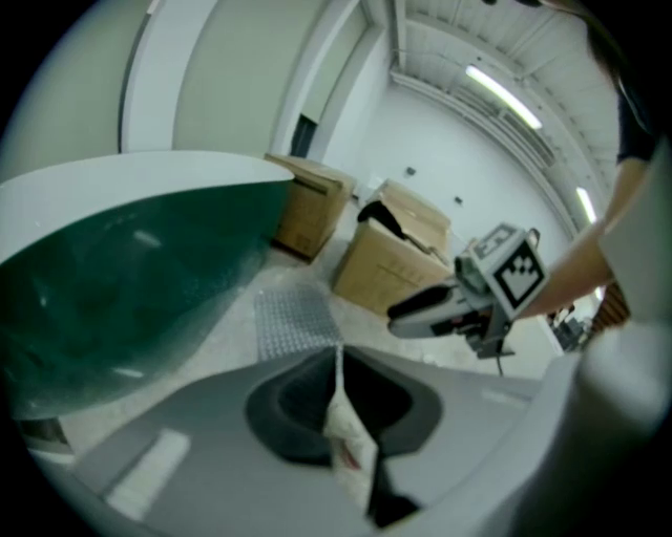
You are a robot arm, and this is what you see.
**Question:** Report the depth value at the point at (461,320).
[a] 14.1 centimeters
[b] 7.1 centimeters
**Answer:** a

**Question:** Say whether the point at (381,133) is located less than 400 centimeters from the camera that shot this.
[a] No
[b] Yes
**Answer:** b

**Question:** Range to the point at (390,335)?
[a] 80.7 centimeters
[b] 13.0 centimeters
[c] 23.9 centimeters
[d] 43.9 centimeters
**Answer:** a

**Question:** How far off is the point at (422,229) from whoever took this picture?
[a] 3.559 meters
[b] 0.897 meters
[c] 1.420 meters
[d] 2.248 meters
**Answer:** b

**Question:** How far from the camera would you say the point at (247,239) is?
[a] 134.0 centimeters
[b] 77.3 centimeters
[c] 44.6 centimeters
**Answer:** c

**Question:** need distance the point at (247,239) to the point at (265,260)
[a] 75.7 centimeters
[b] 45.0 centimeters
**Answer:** b

